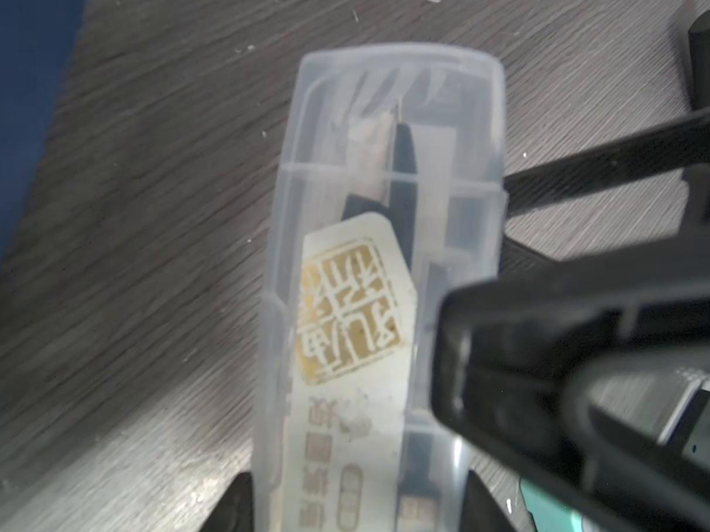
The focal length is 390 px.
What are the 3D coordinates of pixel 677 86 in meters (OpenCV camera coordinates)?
(0.227, -0.118, 0.285)

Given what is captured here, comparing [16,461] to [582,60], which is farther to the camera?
[582,60]

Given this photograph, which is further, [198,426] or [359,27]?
[359,27]

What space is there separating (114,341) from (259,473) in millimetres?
68

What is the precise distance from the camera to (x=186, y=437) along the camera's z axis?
0.12 metres

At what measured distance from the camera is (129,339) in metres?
0.11

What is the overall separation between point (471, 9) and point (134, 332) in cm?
17.9

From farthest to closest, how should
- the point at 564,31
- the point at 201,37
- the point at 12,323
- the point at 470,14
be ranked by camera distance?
the point at 564,31 > the point at 470,14 > the point at 201,37 > the point at 12,323

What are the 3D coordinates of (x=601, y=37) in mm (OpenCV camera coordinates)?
(140, -121, 230)

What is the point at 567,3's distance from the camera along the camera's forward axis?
212 mm

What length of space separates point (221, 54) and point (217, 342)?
0.08 metres

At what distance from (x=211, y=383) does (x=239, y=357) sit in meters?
0.01

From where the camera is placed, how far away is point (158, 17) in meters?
0.11

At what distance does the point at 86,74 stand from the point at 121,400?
0.08 meters

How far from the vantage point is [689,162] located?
9.0 cm

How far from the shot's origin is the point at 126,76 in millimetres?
107

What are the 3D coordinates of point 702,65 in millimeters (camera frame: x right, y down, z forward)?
(239, -129, 280)

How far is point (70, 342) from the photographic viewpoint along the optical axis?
103 millimetres

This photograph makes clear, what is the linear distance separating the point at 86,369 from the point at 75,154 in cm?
5.4

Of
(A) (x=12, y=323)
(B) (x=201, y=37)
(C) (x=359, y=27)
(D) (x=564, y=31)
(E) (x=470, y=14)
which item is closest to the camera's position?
(A) (x=12, y=323)

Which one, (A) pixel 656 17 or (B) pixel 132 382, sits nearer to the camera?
(B) pixel 132 382

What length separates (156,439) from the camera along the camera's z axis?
0.12m

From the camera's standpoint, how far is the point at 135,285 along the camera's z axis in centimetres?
11.1
